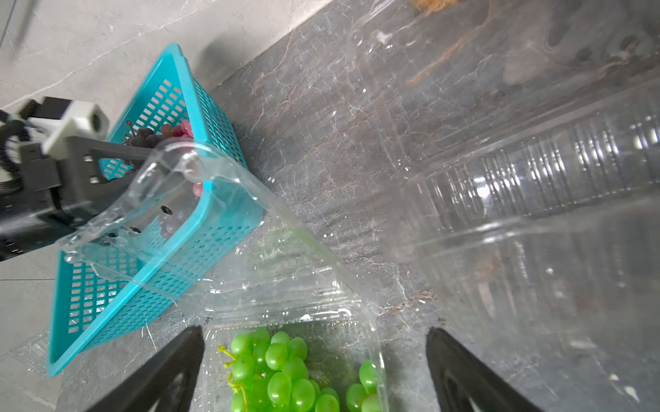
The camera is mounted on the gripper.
Is 70 centimeters more than the distance from the fingertips to the teal basket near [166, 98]?
yes
